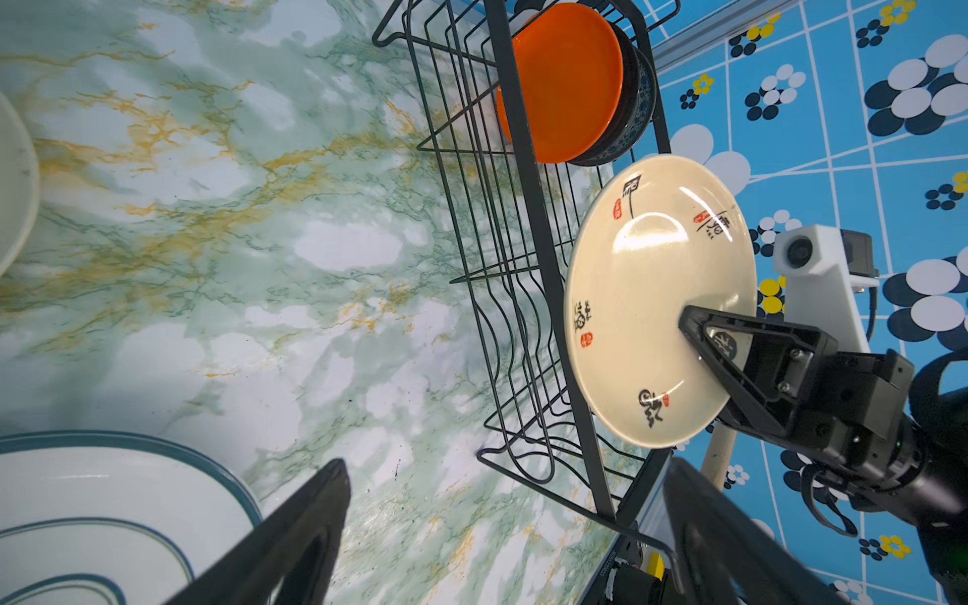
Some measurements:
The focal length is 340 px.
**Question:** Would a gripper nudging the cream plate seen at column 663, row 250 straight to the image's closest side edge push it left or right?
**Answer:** right

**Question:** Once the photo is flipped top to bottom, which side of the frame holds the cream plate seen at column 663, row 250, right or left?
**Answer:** right

